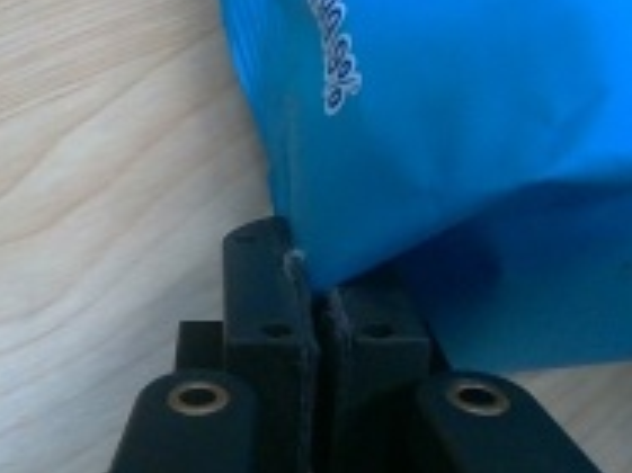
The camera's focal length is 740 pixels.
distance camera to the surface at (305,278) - 90 mm
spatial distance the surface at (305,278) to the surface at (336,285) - 4 mm
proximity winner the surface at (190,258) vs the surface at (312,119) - The surface at (312,119)
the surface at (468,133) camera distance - 76 mm
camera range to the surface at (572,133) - 70 mm
